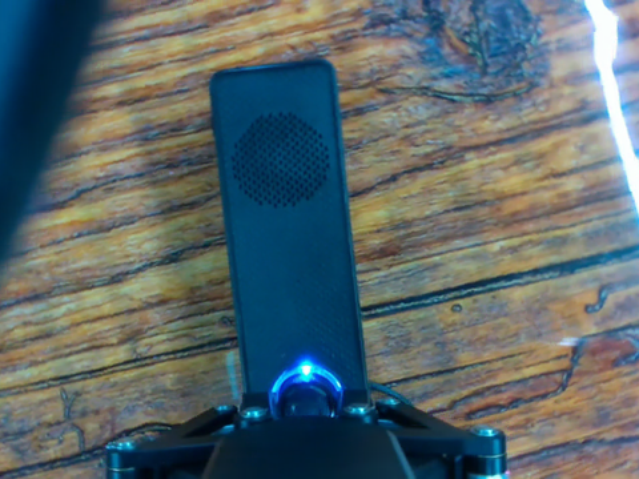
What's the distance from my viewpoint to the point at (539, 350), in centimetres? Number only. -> 35.4
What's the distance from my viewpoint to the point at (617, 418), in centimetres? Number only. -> 36.1
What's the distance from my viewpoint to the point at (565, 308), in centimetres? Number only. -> 35.4
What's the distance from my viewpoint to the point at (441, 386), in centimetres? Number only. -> 35.0
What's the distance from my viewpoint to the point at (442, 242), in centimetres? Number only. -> 34.7
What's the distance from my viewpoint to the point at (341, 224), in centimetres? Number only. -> 27.9
